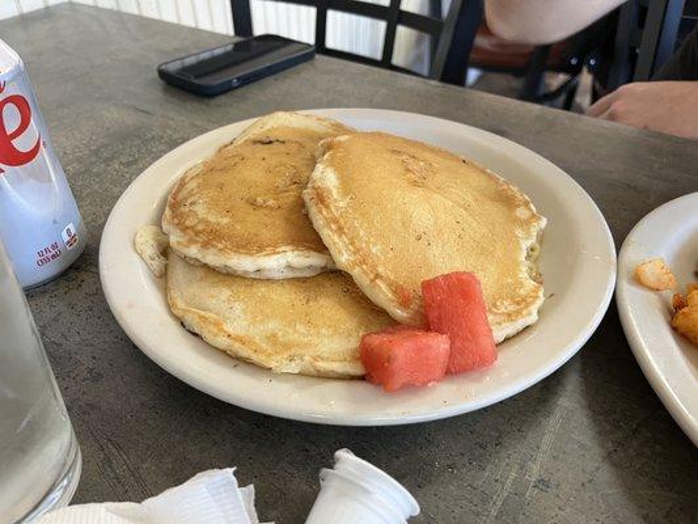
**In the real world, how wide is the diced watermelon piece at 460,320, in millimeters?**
27

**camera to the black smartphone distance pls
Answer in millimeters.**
830

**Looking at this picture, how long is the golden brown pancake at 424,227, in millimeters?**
134

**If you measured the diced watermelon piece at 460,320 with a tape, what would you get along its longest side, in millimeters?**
46

